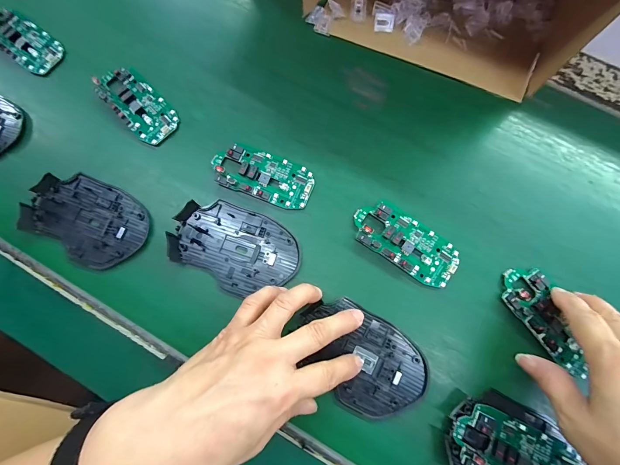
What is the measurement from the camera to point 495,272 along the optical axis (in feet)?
0.90

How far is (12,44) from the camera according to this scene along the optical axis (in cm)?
31.7

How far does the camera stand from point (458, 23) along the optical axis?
1.036 ft

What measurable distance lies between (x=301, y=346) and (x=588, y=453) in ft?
0.59

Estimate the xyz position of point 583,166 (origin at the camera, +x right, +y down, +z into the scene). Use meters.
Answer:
(0.257, -0.062, 0.289)

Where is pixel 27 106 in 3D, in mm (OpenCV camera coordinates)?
(-288, -128, 312)

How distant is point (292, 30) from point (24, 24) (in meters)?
0.28

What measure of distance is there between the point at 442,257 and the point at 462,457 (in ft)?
0.51

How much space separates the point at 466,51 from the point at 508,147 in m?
0.11

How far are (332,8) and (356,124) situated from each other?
12.8 cm

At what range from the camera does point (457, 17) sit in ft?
1.04

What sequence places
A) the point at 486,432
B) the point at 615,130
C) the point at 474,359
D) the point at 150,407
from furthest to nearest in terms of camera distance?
the point at 615,130, the point at 474,359, the point at 486,432, the point at 150,407

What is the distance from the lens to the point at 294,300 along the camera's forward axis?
0.734ft

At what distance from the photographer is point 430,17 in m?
0.32

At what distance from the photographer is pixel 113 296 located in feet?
1.00

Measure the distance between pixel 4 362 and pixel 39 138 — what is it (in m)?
0.23

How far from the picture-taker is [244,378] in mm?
188

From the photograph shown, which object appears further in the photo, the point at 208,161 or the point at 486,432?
the point at 208,161

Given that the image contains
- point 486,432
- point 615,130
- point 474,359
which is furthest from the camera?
point 615,130

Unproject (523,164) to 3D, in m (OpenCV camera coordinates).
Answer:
(0.202, -0.064, 0.290)

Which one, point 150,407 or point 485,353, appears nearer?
point 150,407

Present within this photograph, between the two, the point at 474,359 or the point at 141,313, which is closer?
the point at 474,359

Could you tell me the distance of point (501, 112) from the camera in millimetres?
302
